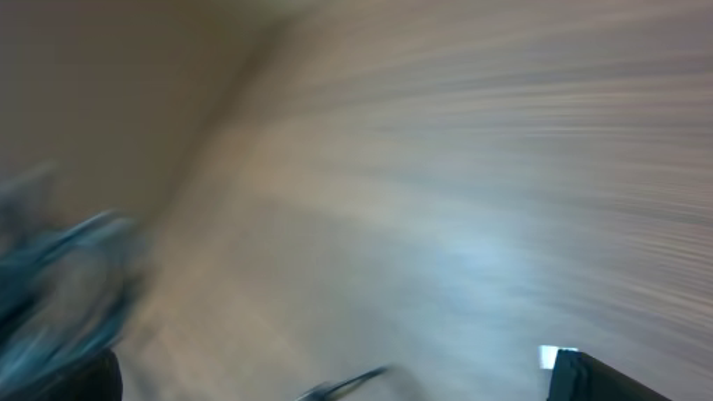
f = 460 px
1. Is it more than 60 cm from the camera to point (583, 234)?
No.
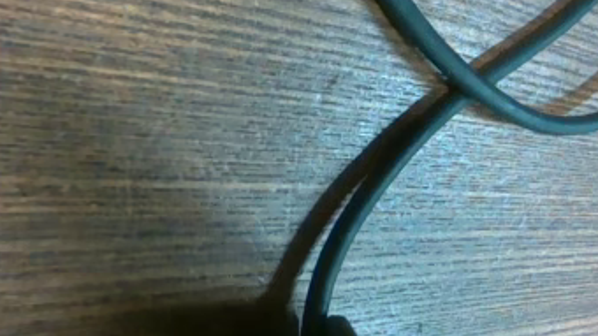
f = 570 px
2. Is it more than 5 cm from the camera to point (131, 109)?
Yes.
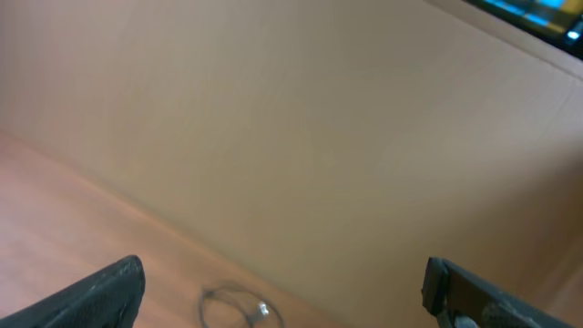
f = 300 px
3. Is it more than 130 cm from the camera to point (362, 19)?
No.
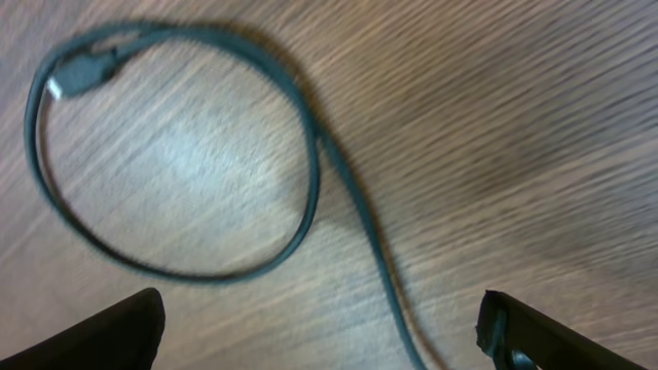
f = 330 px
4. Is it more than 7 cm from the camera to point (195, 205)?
Yes.
